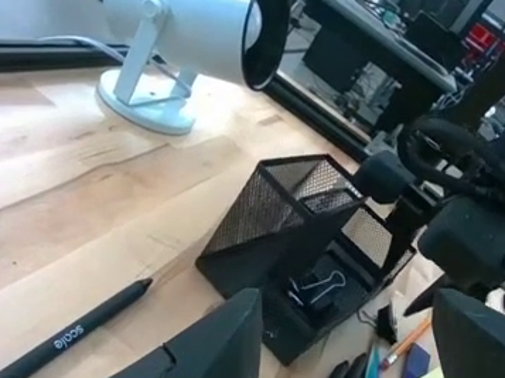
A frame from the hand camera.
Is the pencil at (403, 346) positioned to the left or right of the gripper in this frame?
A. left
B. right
B
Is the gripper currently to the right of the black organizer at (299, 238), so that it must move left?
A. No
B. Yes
B
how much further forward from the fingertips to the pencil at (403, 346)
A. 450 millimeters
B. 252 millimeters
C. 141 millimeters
B
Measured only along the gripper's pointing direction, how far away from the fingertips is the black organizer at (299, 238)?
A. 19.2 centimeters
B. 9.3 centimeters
A
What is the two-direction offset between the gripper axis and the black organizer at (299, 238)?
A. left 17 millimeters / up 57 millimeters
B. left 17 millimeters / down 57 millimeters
B
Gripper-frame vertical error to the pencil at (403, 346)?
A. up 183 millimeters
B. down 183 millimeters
B
